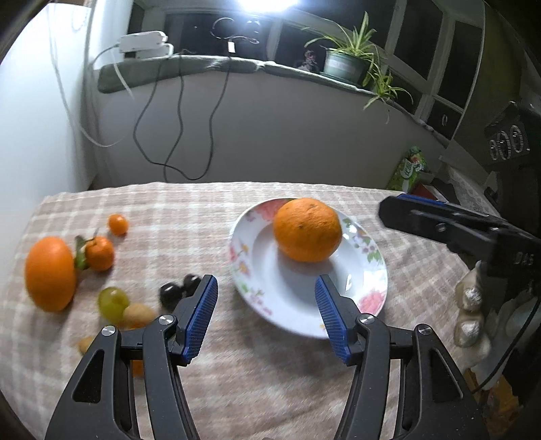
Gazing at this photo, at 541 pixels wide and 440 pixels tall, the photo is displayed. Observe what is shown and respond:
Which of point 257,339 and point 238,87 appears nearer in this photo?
point 257,339

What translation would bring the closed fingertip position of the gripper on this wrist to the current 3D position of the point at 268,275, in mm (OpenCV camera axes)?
(2, 16, 79)

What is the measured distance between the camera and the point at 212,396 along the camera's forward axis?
0.391ft

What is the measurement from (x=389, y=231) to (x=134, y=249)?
389mm

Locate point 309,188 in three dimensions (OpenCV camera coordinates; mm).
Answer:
(76, -65, 363)

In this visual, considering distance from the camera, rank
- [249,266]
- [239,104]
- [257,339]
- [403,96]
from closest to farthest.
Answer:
[257,339] → [249,266] → [239,104] → [403,96]

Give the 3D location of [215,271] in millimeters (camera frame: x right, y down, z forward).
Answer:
(-53, 48, 210)

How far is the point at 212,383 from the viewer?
127 millimetres

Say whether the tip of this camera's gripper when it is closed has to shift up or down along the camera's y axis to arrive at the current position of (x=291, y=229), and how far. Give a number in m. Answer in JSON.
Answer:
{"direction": "up", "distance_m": 0.031}

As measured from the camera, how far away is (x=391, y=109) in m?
0.586

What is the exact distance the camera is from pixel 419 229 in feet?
0.296

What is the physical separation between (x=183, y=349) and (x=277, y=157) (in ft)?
2.066

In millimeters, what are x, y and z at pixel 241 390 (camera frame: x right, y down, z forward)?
(-21, 133, 128)

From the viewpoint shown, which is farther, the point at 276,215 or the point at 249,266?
the point at 276,215

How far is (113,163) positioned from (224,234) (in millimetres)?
489

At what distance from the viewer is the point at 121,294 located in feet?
0.482

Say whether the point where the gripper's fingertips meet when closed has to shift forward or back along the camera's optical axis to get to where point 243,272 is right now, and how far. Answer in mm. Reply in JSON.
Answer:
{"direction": "forward", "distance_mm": 53}

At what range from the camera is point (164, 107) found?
40.8 cm

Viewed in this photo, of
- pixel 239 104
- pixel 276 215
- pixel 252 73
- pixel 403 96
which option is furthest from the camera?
pixel 403 96

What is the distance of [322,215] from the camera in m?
0.202

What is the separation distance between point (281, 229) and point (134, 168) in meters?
0.513

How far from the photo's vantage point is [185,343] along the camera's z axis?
67 mm

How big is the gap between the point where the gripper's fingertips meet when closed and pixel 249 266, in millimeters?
68

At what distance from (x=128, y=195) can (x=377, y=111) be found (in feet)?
2.528

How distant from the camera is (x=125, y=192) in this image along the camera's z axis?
0.259m

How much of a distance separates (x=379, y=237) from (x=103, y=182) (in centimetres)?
73.5

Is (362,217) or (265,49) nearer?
(362,217)
